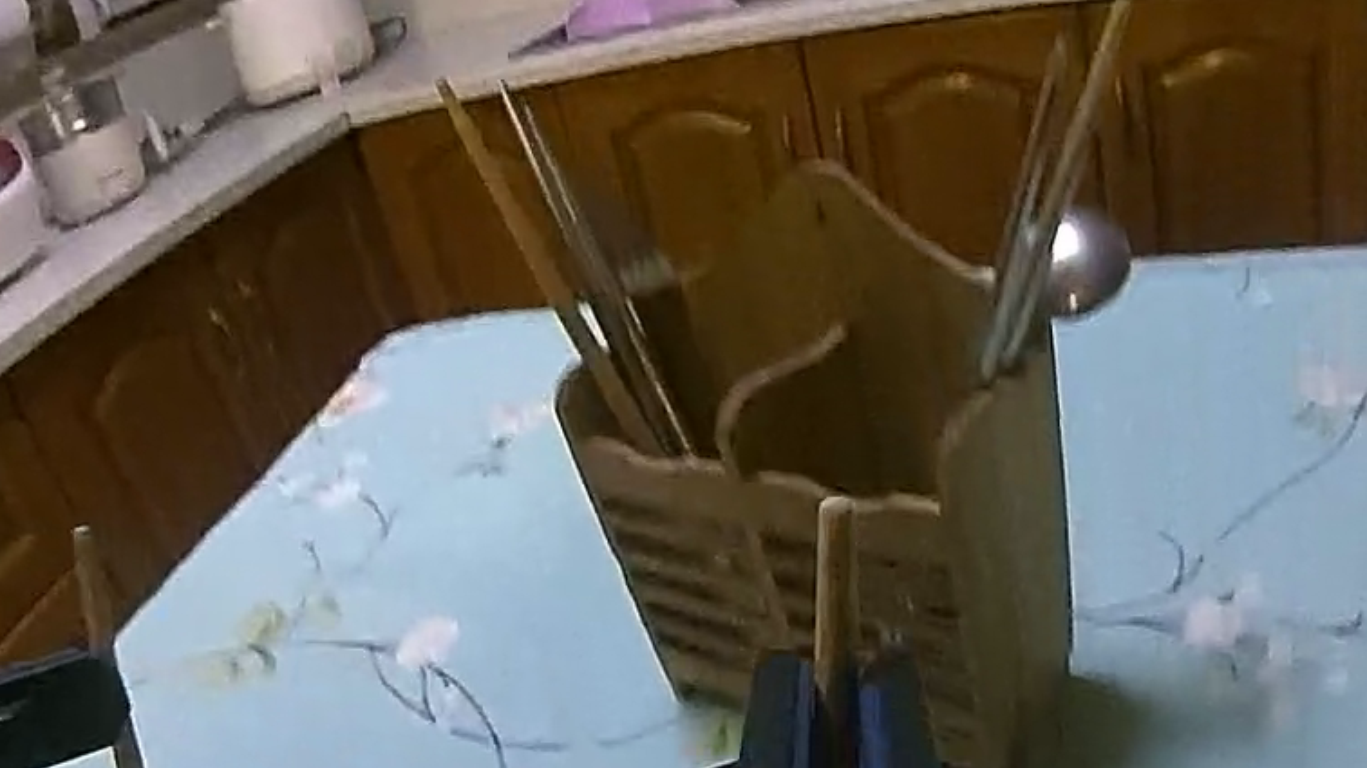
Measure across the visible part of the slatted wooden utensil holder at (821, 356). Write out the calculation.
Real size: about 19.0 cm
Opposite edges: (669, 295), (1042, 714)
Apparent size = sqrt((1042 - 669)^2 + (714 - 295)^2) = 561 px
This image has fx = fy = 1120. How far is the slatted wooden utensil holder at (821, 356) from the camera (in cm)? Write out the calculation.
Distance = focal length * real size / apparent size = 1120 * 19.0 / 561 = 37.9 cm
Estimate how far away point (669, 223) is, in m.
1.517
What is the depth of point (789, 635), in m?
0.355
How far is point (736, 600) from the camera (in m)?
0.360
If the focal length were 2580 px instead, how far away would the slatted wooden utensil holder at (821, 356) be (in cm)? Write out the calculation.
Distance = focal length * real size / apparent size = 2580 * 19.0 / 561 = 87.4 cm
